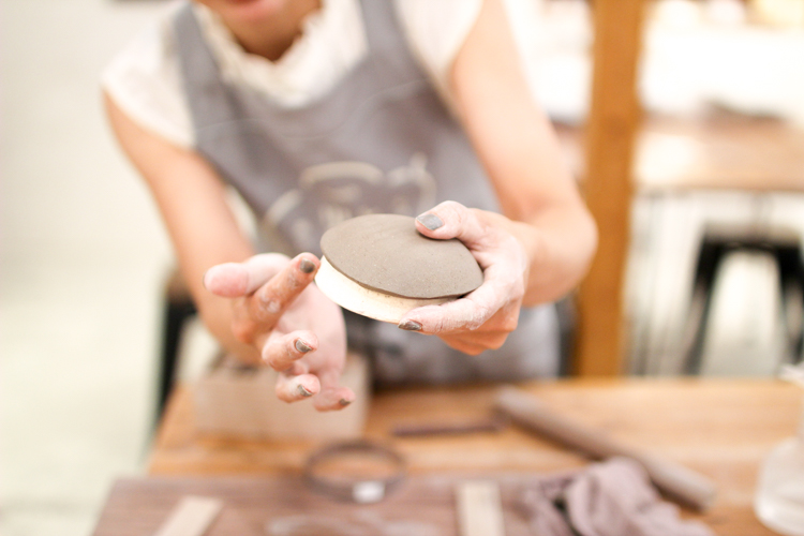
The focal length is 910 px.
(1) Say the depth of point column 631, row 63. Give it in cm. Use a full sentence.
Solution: Point column 631, row 63 has a depth from the camera of 121.0 centimetres.
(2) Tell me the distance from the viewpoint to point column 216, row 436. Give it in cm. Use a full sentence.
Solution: Seen from the camera, point column 216, row 436 lies at a depth of 98.5 centimetres.
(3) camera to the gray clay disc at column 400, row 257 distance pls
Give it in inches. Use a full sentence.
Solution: The gray clay disc at column 400, row 257 sits 24.4 inches from the camera.
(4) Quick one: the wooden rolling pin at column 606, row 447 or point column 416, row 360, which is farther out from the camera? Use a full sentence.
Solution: Ranking point column 416, row 360 and the wooden rolling pin at column 606, row 447 by depth, the farther comes out as point column 416, row 360.
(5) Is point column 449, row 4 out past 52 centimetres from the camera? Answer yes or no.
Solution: Yes
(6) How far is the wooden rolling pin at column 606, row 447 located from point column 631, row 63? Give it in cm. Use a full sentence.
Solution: The wooden rolling pin at column 606, row 447 and point column 631, row 63 are 54.5 centimetres apart.
